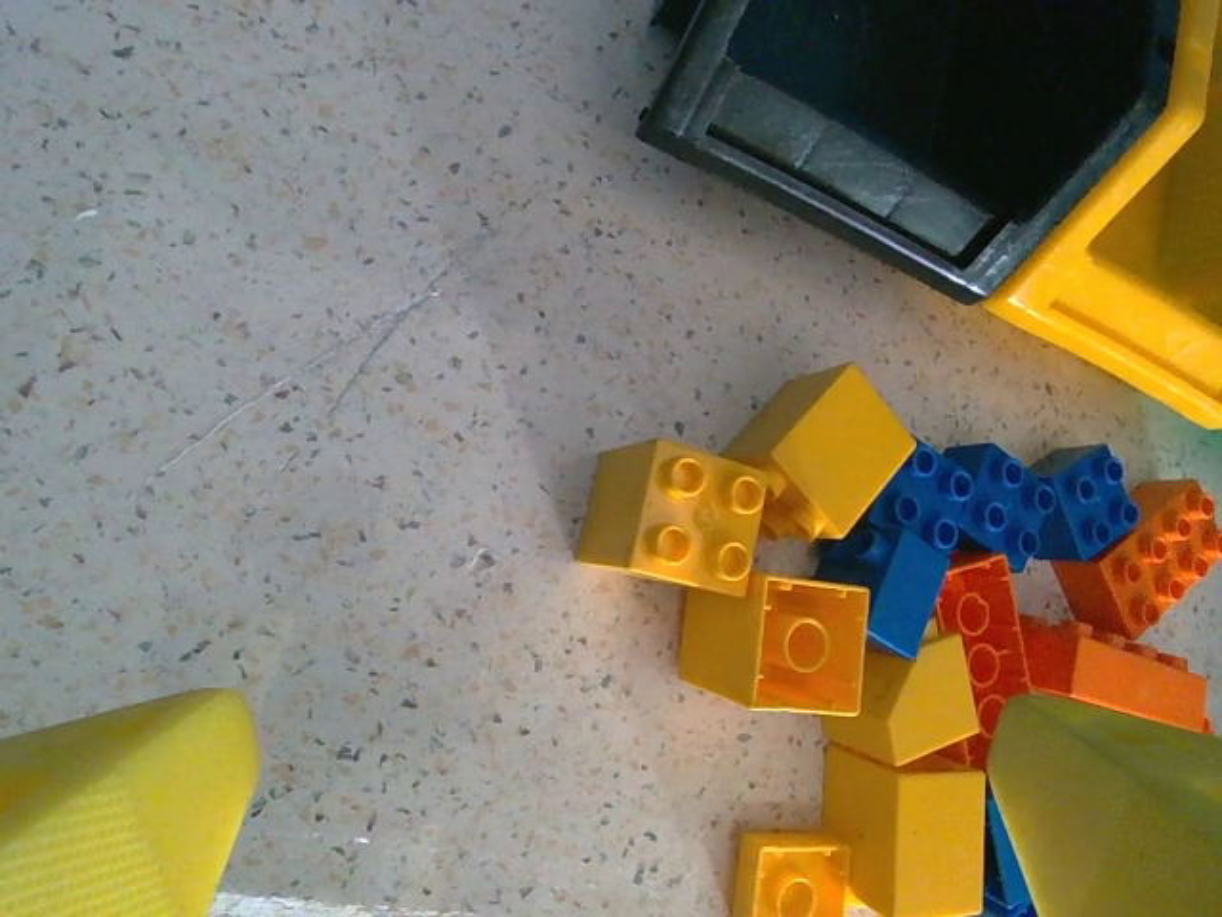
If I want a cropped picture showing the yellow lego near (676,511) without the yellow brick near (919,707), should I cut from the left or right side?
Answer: right
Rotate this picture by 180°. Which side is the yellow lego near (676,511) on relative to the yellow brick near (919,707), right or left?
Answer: right
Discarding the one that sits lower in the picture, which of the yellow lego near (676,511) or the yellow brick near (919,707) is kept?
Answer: the yellow lego
